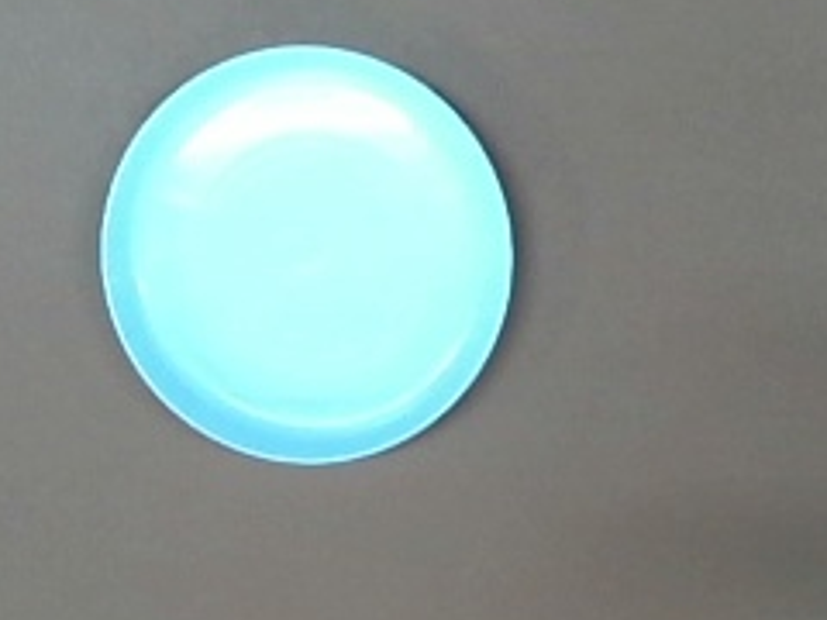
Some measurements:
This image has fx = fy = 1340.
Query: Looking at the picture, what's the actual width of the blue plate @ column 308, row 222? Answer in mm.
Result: 184
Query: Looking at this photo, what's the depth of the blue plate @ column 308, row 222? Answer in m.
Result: 0.606
